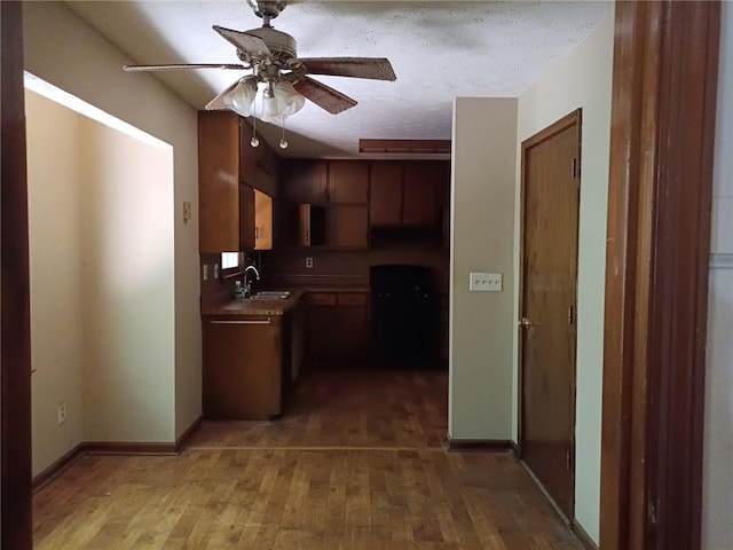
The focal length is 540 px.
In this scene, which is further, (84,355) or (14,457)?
(84,355)

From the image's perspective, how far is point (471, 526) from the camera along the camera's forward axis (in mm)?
2674

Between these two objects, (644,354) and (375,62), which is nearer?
(644,354)

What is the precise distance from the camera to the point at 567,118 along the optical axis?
2.70 metres

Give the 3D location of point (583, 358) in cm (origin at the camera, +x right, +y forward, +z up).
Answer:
(102, 253, -39)

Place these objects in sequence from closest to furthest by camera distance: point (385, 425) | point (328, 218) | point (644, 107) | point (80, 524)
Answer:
point (644, 107) < point (80, 524) < point (385, 425) < point (328, 218)

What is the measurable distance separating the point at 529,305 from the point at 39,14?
9.34 feet

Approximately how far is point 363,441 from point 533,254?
1.76 metres

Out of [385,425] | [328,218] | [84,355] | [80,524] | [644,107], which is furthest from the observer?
[328,218]

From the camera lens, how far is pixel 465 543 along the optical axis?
2.51 meters

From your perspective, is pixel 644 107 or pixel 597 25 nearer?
pixel 644 107

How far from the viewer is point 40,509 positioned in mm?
2799

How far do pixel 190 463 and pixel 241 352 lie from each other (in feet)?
3.13

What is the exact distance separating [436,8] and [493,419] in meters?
2.61

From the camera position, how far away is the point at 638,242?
735 millimetres

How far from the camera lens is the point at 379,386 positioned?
539 centimetres

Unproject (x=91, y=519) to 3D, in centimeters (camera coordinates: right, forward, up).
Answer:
(-138, 270, -123)

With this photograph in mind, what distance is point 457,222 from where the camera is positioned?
11.7 ft

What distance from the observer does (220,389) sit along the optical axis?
4.15 meters

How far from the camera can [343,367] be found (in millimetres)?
6184

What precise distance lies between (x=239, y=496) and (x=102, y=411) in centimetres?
123

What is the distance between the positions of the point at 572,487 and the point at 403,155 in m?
4.08

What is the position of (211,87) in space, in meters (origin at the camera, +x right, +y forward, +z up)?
(-0.97, 3.35, 1.17)
